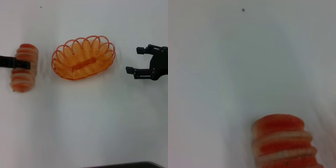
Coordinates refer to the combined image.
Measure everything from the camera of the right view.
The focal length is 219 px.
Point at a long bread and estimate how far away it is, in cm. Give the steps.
Location: (284, 142)
Endpoints: (252, 140), (311, 140)
Span in pixels = 311 - 252 = 59 px
Real span: about 5.3 cm
Distance from the camera = focal length * real span / span in pixels = 219 * 5.3 / 59 = 19.7 cm
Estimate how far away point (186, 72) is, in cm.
23.5
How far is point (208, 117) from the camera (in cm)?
21.7
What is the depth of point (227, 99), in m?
0.234
